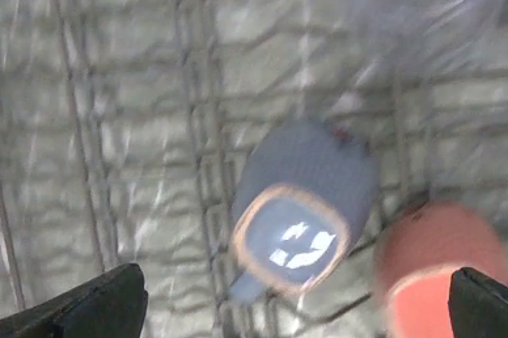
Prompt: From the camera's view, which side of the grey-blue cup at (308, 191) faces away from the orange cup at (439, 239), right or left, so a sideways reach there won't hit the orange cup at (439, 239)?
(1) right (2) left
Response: 2

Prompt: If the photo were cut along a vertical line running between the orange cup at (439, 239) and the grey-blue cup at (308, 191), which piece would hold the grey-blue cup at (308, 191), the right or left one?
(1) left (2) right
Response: 1

